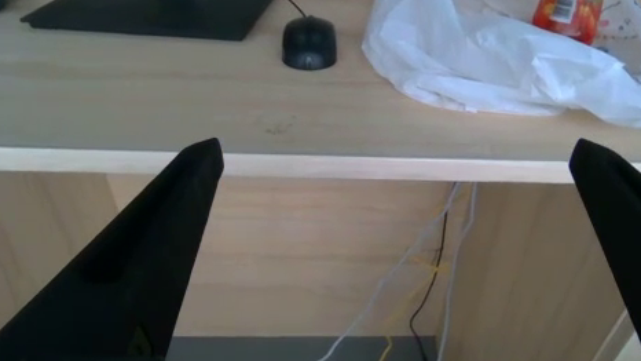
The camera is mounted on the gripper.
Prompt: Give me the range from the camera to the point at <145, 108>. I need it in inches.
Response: 14.2 inches, roughly.

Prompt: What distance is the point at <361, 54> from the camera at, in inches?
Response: Looks like 17.6 inches.

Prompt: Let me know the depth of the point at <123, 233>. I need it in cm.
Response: 9.4 centimeters, roughly.

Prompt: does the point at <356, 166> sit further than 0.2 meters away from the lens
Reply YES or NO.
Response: YES

